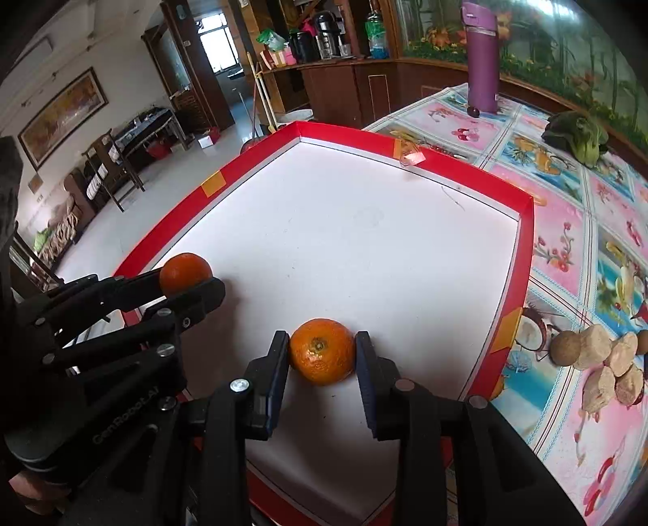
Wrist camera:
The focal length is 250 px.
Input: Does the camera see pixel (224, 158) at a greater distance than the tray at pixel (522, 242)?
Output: yes
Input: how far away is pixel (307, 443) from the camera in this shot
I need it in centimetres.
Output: 10.5
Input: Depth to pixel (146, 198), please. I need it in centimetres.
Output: 219.6
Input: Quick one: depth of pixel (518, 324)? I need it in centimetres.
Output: 9.3
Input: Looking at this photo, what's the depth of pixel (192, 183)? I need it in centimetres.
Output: 202.3
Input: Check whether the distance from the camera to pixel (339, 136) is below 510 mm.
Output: yes
